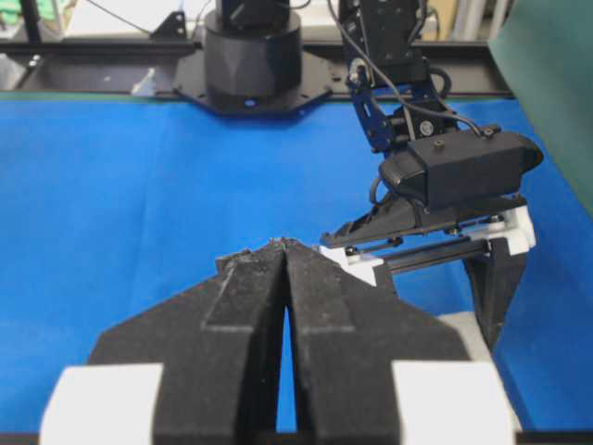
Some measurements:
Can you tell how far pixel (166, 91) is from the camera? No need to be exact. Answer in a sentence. From where the picture was taken, pixel (166, 91) is about 80 centimetres away.
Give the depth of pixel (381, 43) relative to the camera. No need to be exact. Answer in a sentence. The range from the camera to pixel (381, 43) is 43 centimetres.
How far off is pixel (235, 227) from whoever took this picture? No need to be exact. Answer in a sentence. From the lens, pixel (235, 227) is about 59 centimetres away.
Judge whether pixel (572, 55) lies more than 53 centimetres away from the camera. Yes
